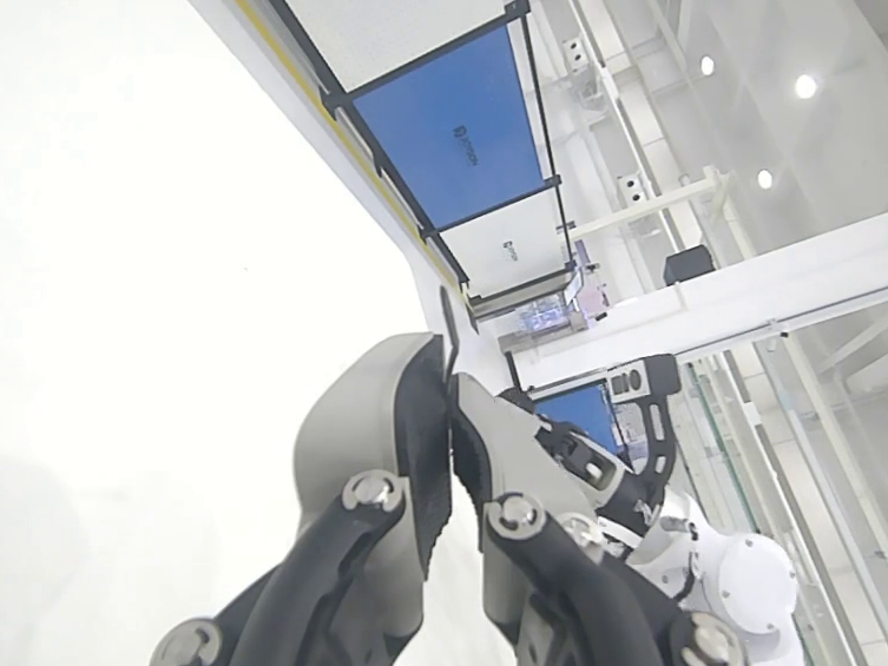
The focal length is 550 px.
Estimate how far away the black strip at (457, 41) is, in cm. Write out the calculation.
True size ~ 79.0 cm
Edge pixels: (352, 100), (528, 3)
Size in the image = sqrt((528 - 352)**2 + (100 - 3)**2) = 201 px
Distance from the camera = focal length * true size / size in the image = 550 * 79.0 / 201 = 216.2 cm
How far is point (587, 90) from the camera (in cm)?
492.0
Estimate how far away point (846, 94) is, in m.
3.366
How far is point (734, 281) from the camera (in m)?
3.129
